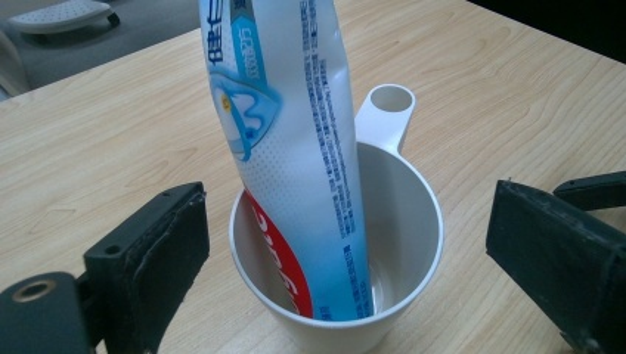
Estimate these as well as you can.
[INFO] the blue-and-white toothpaste tube at <296, 126> z-depth (cm): 10.3
[INFO] the white cup at <412, 221> z-depth (cm): 13.5
[INFO] the point at <321, 260> z-depth (cm): 12.4
[INFO] the point at <396, 263> z-depth (cm): 16.5
